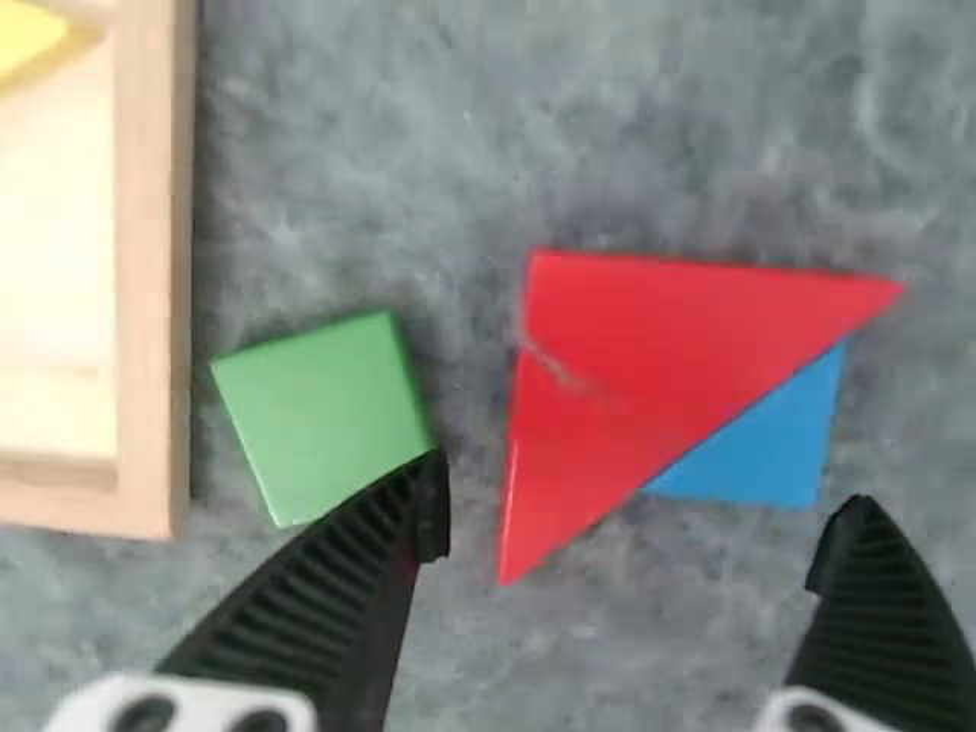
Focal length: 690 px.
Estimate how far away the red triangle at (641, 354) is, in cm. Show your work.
True size ≈ 4.3 cm
Opposite edges: (566, 253), (703, 438)
Apparent size = √((703 − 566)² + (438 − 253)²) = 230 px
Distance = focal length × true size ÷ apparent size = 690 × 4.3 ÷ 230 = 12.9 cm
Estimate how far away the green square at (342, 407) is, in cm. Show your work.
True size ≈ 3.6 cm
Opposite edges: (243, 448), (411, 379)
Apparent size = √((411 − 243)² + (448 − 379)²) = 182 px
Distance = focal length × true size ÷ apparent size = 690 × 3.6 ÷ 182 = 13.6 cm
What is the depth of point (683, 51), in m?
0.125
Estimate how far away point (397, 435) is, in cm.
13.5
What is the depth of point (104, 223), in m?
0.132
